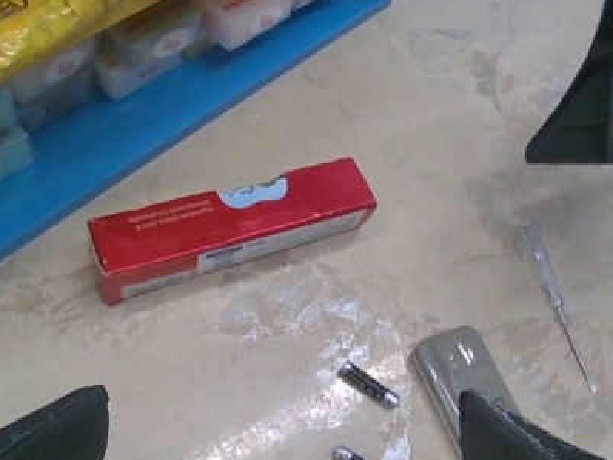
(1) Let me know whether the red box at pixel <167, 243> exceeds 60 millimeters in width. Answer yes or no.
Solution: No
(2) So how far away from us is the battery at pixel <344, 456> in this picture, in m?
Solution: 0.371 meters
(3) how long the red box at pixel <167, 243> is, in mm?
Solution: 183 millimeters
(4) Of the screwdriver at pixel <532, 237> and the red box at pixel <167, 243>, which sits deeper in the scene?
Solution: The screwdriver
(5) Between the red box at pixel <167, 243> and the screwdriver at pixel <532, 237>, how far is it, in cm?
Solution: 28.5 centimeters
